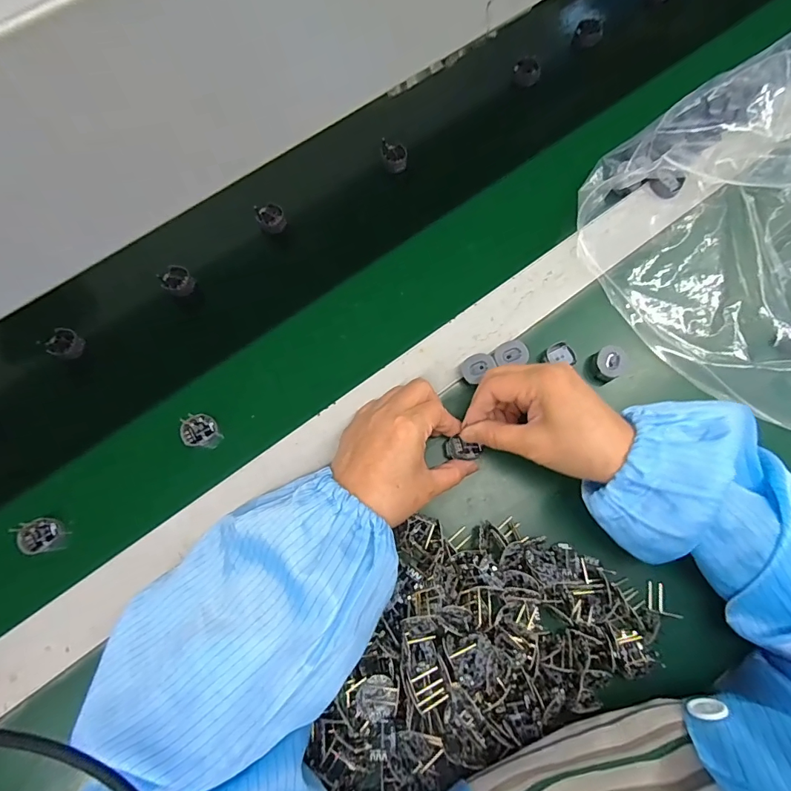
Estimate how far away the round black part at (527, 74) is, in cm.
48.2
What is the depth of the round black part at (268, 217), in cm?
42.5
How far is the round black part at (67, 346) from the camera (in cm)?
39.8
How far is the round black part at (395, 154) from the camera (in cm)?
44.2
